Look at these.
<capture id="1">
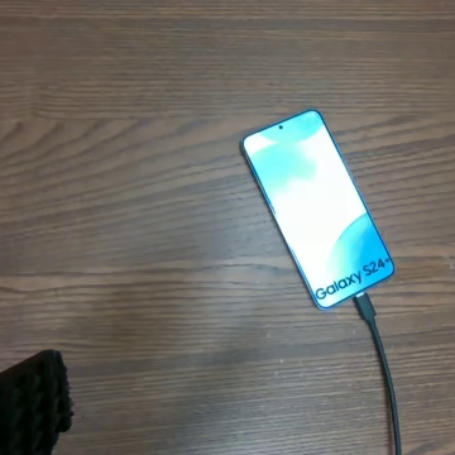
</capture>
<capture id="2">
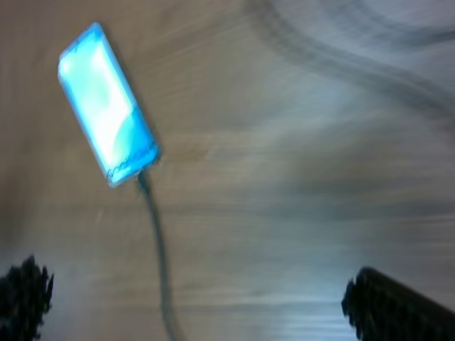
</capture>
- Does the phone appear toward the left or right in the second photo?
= left
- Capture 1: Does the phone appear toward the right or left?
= right
